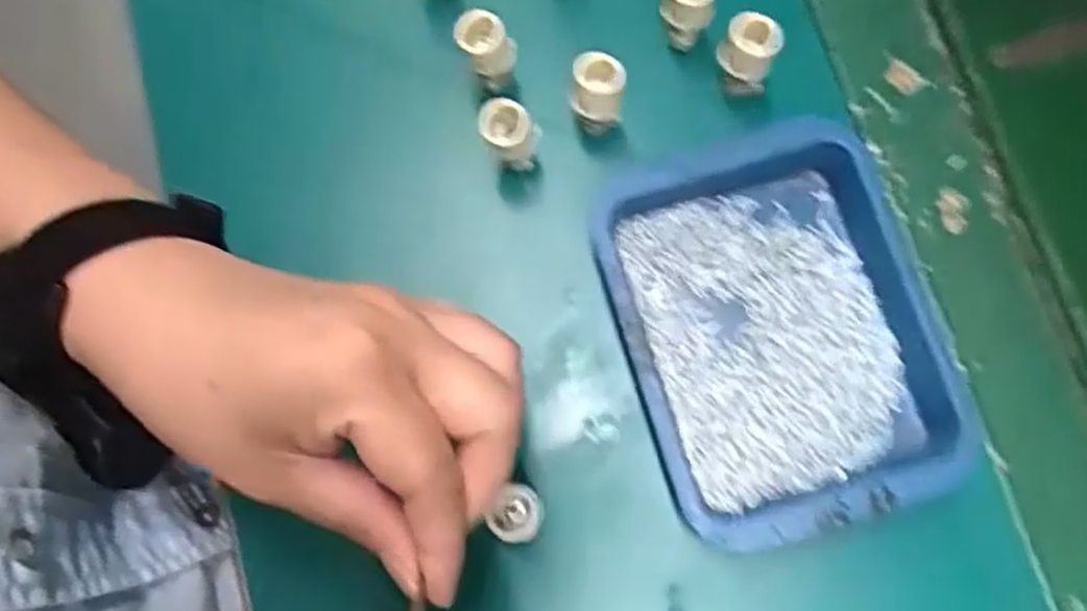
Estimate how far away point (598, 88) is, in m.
0.343
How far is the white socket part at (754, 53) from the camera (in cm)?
35.6
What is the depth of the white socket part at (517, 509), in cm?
31.1
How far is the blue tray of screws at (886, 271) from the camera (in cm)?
33.7
